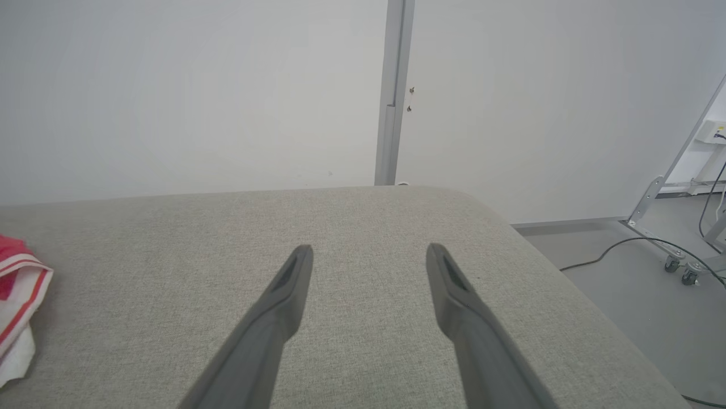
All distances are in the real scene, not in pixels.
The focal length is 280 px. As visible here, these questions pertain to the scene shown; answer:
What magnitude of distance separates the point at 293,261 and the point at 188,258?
0.23m

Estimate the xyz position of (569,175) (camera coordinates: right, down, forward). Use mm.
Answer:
(633, -89, 844)

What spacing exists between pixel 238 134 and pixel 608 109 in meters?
0.95

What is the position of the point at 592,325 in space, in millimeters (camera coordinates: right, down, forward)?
(217, 114, 256)

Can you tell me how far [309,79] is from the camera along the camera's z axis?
1.688 ft

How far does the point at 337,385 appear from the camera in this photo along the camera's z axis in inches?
7.40

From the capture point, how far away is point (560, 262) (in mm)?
910

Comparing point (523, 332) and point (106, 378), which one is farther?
point (523, 332)

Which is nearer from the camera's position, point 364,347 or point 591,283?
point 364,347

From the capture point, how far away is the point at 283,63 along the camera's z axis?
491 millimetres

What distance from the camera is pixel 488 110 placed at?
0.67 metres

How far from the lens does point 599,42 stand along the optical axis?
2.084 ft

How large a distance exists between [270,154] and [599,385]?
1.869 feet

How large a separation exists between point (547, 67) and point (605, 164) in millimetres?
434

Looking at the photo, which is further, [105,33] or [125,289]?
[105,33]

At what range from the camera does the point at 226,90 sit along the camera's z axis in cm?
49.0

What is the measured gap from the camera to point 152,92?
464 millimetres

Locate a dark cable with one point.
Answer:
[610,247]

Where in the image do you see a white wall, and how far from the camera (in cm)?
[171, 86], 46.5 cm

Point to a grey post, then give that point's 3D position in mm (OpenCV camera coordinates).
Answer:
(394, 86), at (69, -251, 594)
